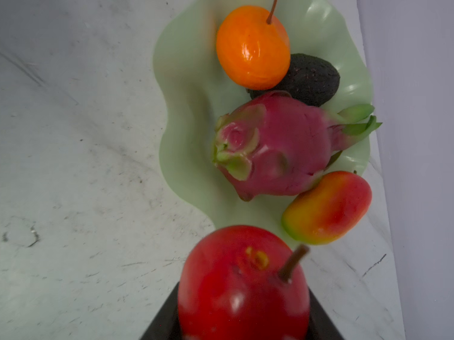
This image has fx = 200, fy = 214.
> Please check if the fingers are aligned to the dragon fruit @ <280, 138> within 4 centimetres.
No
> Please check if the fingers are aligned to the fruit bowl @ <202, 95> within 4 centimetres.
No
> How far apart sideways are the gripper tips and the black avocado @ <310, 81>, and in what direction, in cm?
7.1 centimetres right
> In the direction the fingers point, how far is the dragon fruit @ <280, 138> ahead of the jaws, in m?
Approx. 0.080 metres
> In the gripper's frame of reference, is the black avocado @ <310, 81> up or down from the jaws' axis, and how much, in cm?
7.4 centimetres up
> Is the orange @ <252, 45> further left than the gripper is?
No
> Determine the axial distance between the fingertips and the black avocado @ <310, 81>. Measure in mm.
Approx. 145 millimetres
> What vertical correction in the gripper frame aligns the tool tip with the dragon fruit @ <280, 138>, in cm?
4.3 centimetres up
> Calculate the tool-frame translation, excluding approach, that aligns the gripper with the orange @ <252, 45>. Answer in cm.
1.2 centimetres right, 9.9 centimetres up
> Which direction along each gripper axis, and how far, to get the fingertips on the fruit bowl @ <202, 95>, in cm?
3.1 centimetres left, 6.3 centimetres up, 14.1 centimetres forward
